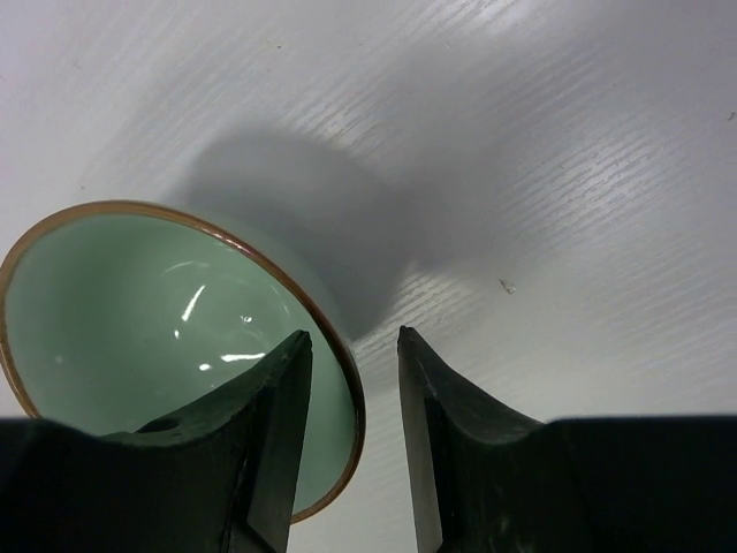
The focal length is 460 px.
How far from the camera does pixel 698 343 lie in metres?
0.165

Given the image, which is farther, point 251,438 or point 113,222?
point 113,222

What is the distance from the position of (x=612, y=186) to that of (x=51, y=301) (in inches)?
7.21

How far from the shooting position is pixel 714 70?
13.0 cm

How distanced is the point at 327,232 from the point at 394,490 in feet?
0.439

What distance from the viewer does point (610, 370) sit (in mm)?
175

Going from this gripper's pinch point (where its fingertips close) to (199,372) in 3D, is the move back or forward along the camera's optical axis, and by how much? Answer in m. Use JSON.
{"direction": "forward", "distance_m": 0.033}

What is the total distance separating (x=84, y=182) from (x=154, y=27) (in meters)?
0.068

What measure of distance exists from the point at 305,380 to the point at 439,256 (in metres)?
0.069

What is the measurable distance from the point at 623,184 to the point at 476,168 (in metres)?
0.048

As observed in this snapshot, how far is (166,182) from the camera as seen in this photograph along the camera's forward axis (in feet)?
0.567

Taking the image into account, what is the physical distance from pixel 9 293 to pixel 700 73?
0.209 meters

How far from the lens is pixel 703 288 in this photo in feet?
0.512

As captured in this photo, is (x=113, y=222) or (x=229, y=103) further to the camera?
(x=229, y=103)

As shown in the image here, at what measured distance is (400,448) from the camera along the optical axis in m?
0.210

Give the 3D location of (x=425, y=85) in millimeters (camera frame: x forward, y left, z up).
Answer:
(144, -17, 62)

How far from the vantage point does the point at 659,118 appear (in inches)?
5.40

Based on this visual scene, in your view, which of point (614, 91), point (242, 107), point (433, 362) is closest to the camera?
point (433, 362)

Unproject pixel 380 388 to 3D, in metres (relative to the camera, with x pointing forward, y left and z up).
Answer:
(0.197, -0.004, -0.047)

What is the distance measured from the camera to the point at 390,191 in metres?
0.160

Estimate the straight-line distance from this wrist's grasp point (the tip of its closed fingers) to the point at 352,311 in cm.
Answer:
3.5

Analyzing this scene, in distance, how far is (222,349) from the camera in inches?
7.12

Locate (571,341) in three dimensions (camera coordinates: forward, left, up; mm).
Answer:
(173, -77, -23)

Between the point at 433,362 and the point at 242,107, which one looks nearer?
the point at 433,362

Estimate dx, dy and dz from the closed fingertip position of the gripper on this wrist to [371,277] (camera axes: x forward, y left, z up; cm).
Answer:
(2.6, -0.5, 2.0)

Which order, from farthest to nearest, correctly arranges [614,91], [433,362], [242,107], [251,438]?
[242,107] → [614,91] → [433,362] → [251,438]

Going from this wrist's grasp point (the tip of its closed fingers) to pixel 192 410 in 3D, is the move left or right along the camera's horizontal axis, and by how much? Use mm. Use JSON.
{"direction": "left", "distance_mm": 27}
